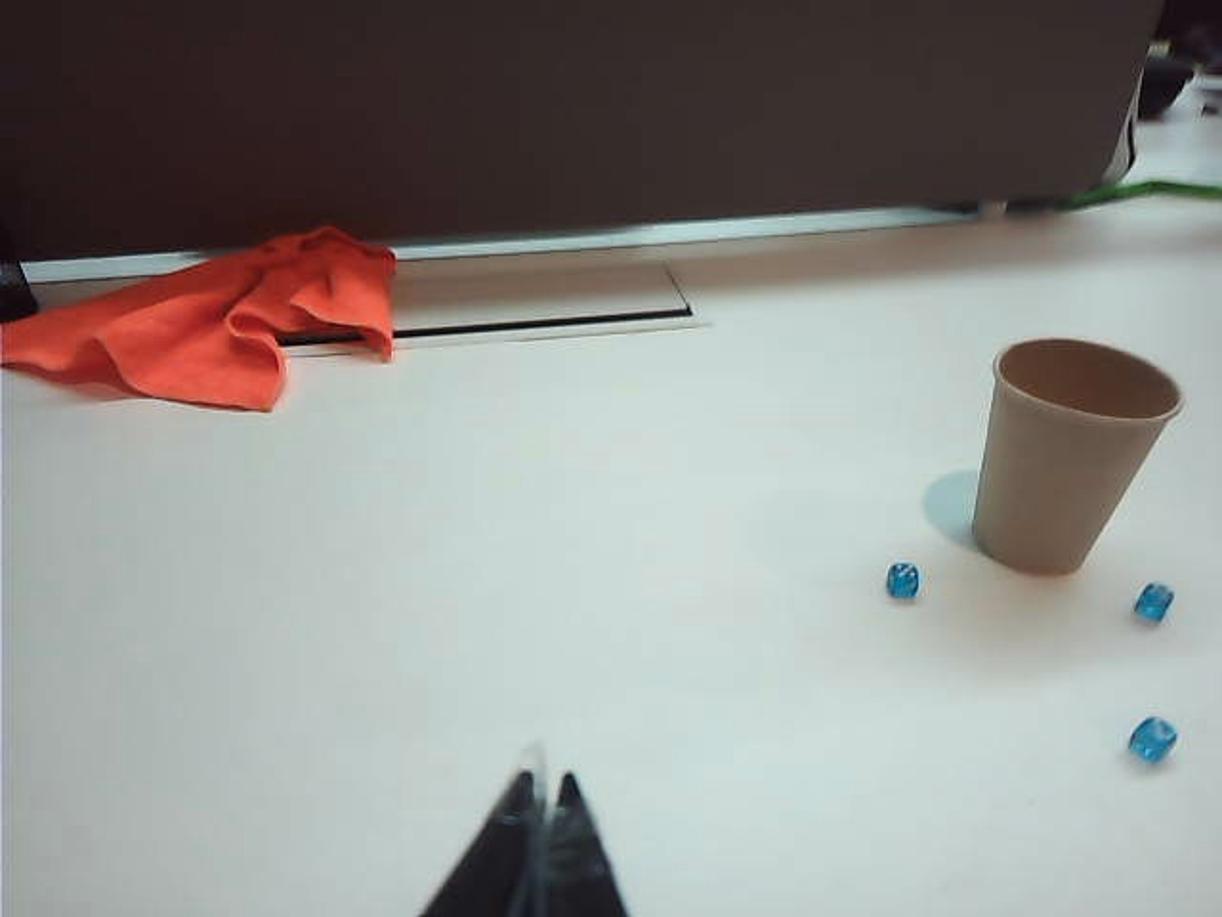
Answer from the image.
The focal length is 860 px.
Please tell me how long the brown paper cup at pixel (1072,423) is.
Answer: 4.2 inches
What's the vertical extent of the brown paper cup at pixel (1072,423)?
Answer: 3.7 inches
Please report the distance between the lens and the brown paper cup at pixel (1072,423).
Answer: 14.1 inches
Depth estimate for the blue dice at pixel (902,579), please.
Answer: 15.6 inches
